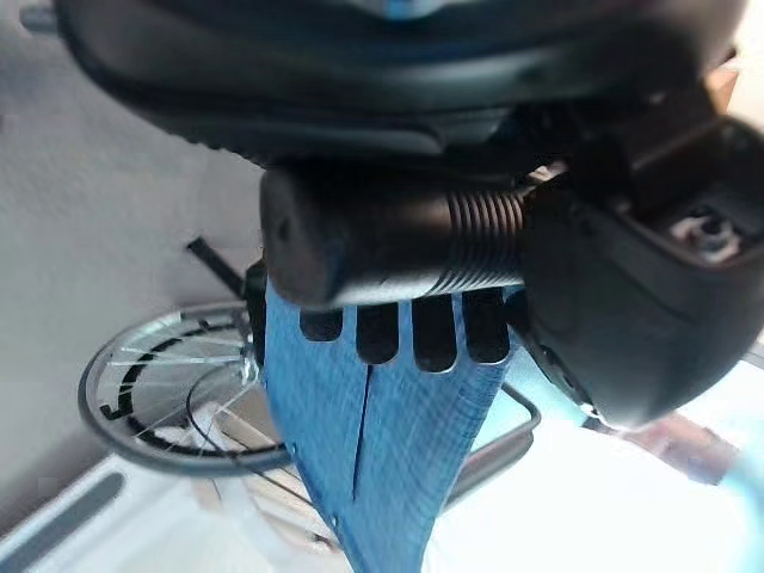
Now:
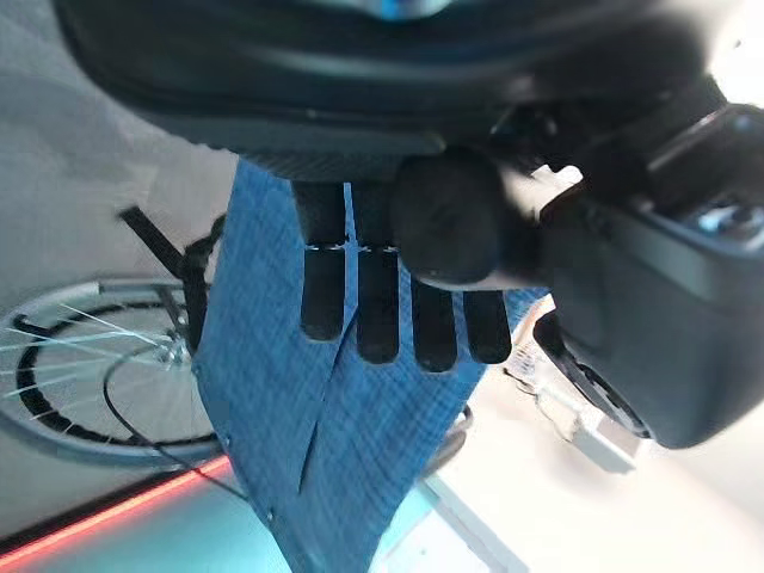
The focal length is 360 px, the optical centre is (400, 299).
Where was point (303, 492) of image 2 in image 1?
[357, 499]
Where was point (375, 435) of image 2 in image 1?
[407, 443]
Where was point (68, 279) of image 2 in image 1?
[159, 312]
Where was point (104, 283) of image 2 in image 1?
[184, 310]
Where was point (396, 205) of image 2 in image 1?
moved
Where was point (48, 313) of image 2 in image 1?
[140, 342]
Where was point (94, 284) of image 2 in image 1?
[177, 312]
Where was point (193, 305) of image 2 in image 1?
[257, 324]
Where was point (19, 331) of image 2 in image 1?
[118, 362]
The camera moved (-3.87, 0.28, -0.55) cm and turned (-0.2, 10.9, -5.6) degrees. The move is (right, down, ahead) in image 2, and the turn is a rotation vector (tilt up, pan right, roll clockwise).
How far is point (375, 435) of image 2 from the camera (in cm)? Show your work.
Match in image 1: (407, 443)
Lens distortion: small
Corrected for the turn = (407, 443) rotated by (0.2, -10.9, 5.6) degrees = (324, 441)
Disparity in x = 324 − 375 = -51 px
Pixels from centre = 324 − 400 = -76 px
Depth = (focal length × move right − pixels from centre × move ahead) / disparity = (360 × (-3.87) − (-76) × (-0.55)) / (-51) = (-1393.2 − 41.8) / (-51) = -1435 / (-51) = 28.1 cm
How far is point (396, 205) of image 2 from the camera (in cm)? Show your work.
Match in image 1: it moved, so can't triangulate
Depth by eye ≈ 7.3 cm
